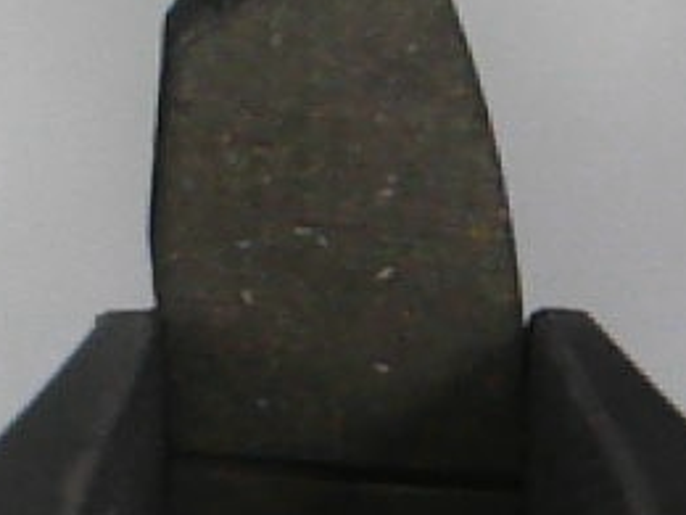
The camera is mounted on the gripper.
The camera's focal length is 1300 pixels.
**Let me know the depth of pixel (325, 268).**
121 mm

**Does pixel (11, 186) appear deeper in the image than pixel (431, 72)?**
yes

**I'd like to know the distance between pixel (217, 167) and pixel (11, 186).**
1308 mm

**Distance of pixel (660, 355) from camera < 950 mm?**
no

